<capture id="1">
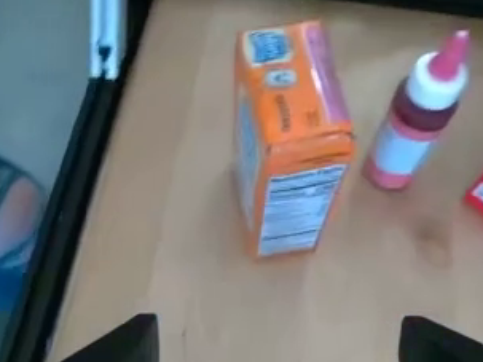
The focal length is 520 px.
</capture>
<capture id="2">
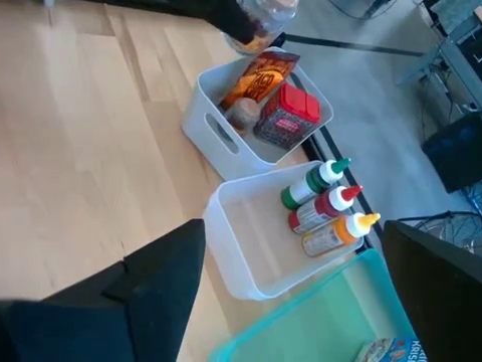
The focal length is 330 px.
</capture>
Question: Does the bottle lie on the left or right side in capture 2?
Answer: right

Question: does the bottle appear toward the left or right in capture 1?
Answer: right

